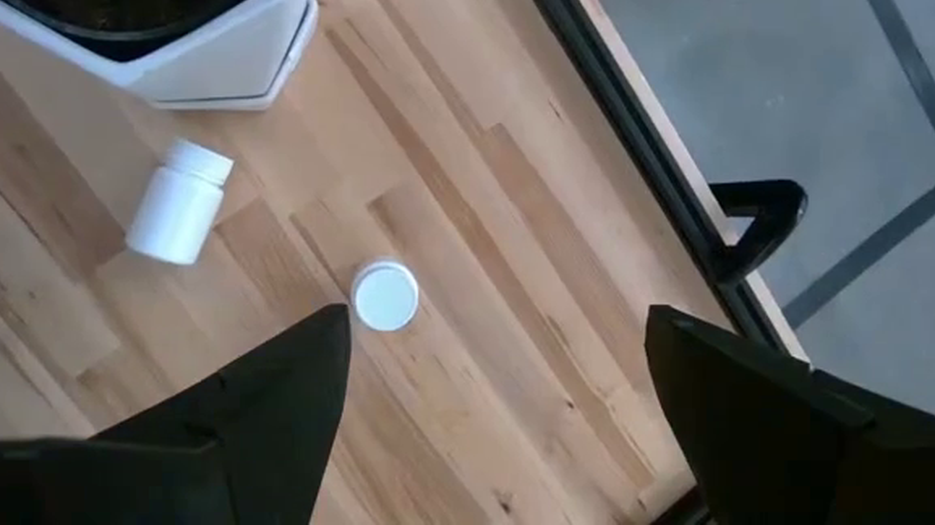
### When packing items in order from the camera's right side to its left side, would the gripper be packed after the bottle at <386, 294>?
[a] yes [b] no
[b]

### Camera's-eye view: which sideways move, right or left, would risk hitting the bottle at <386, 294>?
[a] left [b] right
[a]

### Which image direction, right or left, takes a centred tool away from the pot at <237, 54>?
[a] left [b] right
[b]

